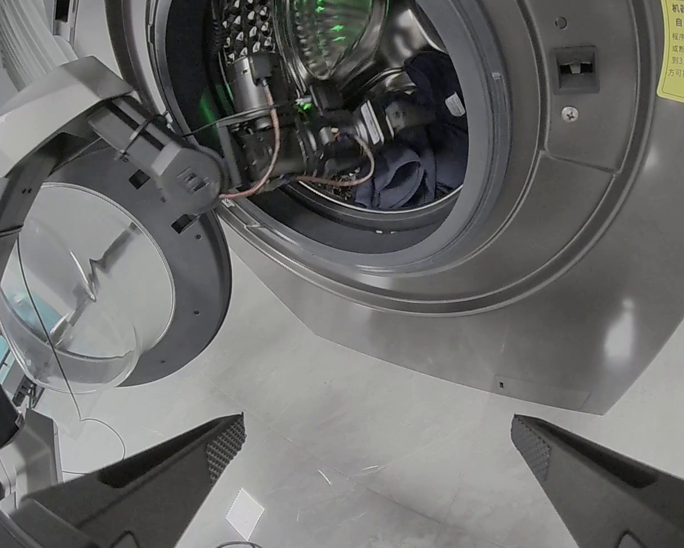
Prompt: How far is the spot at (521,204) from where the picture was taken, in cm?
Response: It's 15.3 cm away.

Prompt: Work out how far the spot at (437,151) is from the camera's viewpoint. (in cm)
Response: Estimated at 30.7 cm.

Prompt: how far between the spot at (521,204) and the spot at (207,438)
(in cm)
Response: I get 19.2 cm.

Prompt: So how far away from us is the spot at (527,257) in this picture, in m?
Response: Estimated at 0.179 m.

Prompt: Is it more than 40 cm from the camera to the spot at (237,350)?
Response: yes

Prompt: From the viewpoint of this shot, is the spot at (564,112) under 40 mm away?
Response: no

